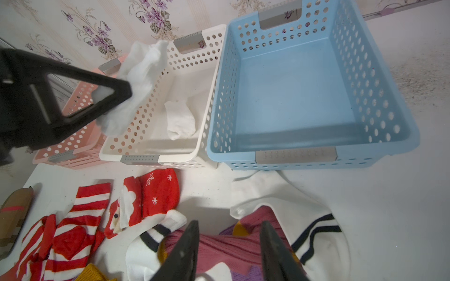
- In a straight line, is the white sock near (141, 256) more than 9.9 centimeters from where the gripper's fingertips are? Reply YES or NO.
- YES
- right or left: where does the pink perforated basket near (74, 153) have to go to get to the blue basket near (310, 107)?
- right
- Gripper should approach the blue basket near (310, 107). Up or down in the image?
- up
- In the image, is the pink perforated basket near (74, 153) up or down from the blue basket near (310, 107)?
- down
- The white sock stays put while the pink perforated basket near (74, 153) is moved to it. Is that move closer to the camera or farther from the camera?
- closer
